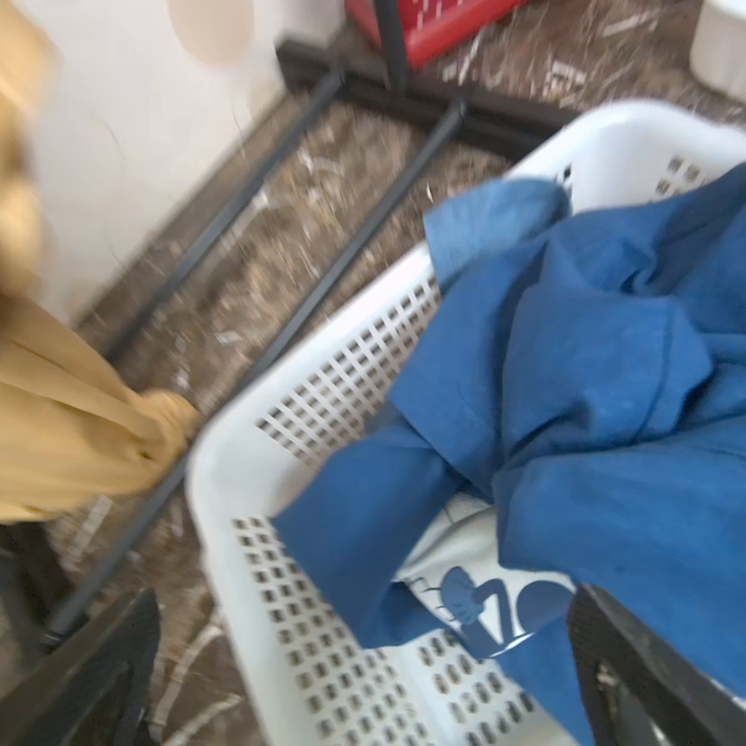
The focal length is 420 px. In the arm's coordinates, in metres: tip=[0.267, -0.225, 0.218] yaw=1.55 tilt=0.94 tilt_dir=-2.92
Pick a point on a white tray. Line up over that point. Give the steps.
White tray: at (334, 692)
Where the gripper would land: (443, 592)
Gap right in the picture ≈ -0.061 m
Gap up in the picture ≈ -0.043 m
Picture right, in the arm's axes = (cos(yaw), sin(yaw)) = (cos(1.55), sin(1.55)) = (0.021, 1.000)
Picture up, in the arm's axes = (-sin(yaw), cos(yaw)) = (-1.000, 0.021)
Move = gap right × picture right + gap up × picture up = -0.061 × (0.021, 1.000) + (-0.043) × (-1.000, 0.021) = (0.042, -0.062) m
Goal = tip + move = (0.267, -0.225) + (0.042, -0.062) = (0.309, -0.287) m
Distance to move = √(0.042² + (-0.062)²) = 0.075 m
Already lined up (within 0.02 m)? 0.075 ≥ 0.02, so no
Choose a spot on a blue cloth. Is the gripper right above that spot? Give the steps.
Blue cloth: at (504, 211)
Where the gripper would land: (443, 592)
Gap right in the picture ≈ 0.053 m
Gap up in the picture ≈ 0.185 m
Picture right, in the arm's axes = (cos(yaw), sin(yaw)) = (cos(1.55), sin(1.55)) = (0.021, 1.000)
Picture up, in the arm's axes = (-sin(yaw), cos(yaw)) = (-1.000, 0.021)
Move = gap right × picture right + gap up × picture up = 0.053 × (0.021, 1.000) + 0.185 × (-1.000, 0.021) = (-0.184, 0.057) m
Goal = tip + move = (0.267, -0.225) + (-0.184, 0.057) = (0.083, -0.168) m
Distance to move = √((-0.184)² + 0.057²) = 0.193 m
Lined up (within 0.02 m)? 0.193 ≥ 0.02, so no
